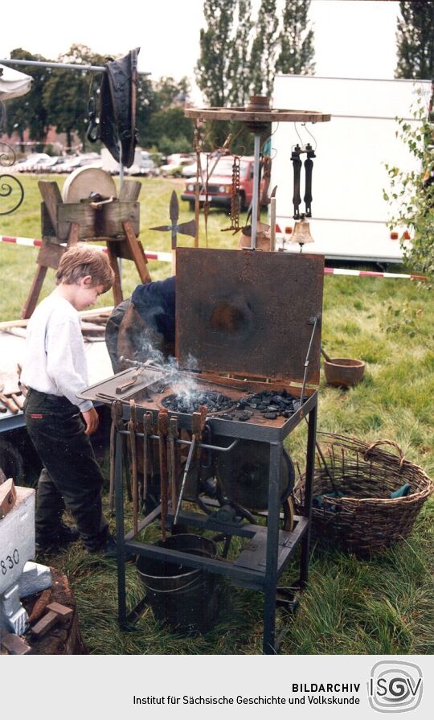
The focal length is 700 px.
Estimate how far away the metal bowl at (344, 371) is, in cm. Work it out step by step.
Opposite edges: (324, 373), (364, 373)
Actual size across the view ≈ 35.9 cm
Size in pixels = 364 - 324 = 40 px
Depth = focal length * actual size / size in pixels = 700 * 35.9 / 40 = 628.2 cm
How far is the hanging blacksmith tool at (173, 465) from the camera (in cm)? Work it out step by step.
Opposite edges: (173, 418), (173, 512)
Actual size across the view ≈ 38.7 cm
Size in pixels = 512 - 418 = 94 px
Depth = focal length * actual size / size in pixels = 700 * 38.7 / 94 = 288.2 cm
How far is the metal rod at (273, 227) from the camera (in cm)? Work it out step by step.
Opposite edges: (272, 196), (272, 251)
Actual size across the view ≈ 34.2 cm
Size in pixels = 251 - 196 = 55 px
Depth = focal length * actual size / size in pixels = 700 * 34.2 / 55 = 435.3 cm
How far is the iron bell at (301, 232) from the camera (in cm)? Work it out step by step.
Opposite edges: (301, 216), (301, 248)
Actual size across the view ≈ 22.1 cm
Size in pixels = 248 - 216 = 32 px
Depth = focal length * actual size / size in pixels = 700 * 22.1 / 32 = 483.4 cm
